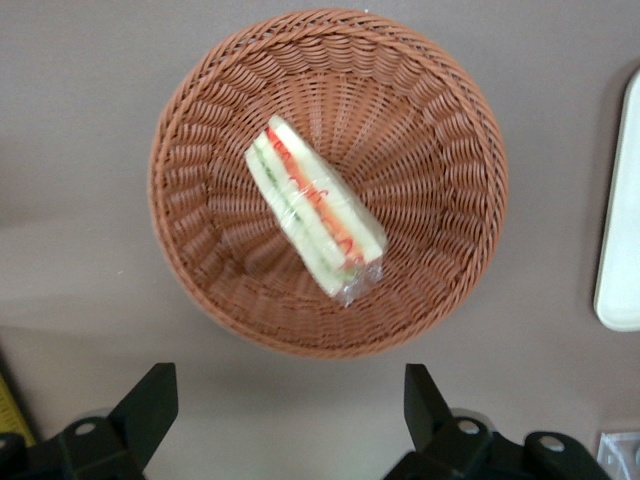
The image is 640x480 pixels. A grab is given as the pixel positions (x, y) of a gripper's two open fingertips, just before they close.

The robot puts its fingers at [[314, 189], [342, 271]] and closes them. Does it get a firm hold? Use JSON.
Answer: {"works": false, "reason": "finger_hits_object"}

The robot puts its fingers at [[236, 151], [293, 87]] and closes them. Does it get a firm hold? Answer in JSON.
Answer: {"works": false, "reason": "slips"}

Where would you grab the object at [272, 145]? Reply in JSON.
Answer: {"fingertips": [[295, 269], [362, 191]]}

